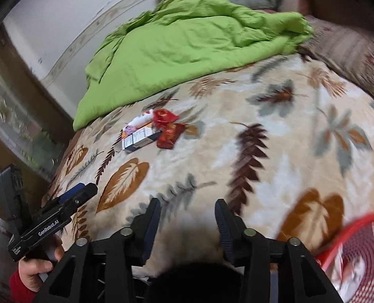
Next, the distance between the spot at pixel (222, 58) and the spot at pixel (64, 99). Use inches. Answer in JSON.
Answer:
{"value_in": 50.4}
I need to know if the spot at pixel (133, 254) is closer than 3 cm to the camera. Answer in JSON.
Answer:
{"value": false}
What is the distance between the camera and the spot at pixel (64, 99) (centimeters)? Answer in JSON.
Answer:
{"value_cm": 97.1}
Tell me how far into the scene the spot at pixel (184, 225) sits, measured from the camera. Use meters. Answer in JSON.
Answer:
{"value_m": 0.204}
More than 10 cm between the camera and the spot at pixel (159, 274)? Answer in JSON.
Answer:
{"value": true}
